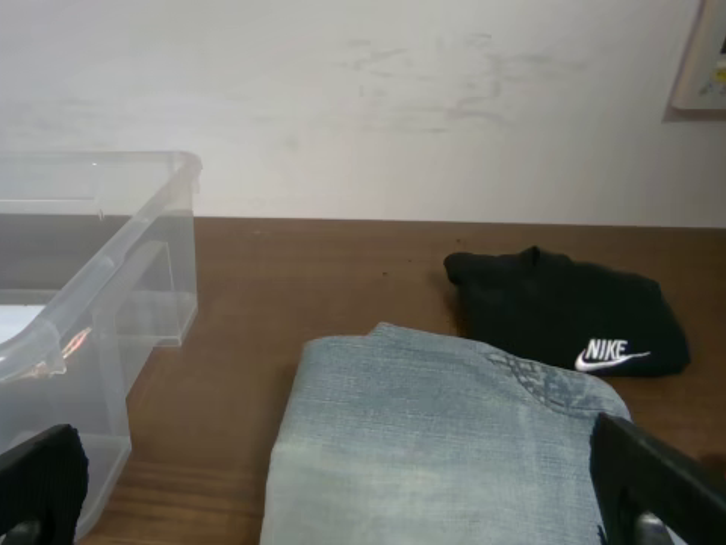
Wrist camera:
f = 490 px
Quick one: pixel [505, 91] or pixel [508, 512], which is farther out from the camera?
Pixel [505, 91].
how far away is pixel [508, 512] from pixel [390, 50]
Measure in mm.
461 mm.
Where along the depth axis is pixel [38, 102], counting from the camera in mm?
551 mm.
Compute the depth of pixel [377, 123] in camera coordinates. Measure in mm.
570 mm.
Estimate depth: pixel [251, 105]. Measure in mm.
557 mm.
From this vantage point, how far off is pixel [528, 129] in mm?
576 mm.
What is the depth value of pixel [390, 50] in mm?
532 mm.
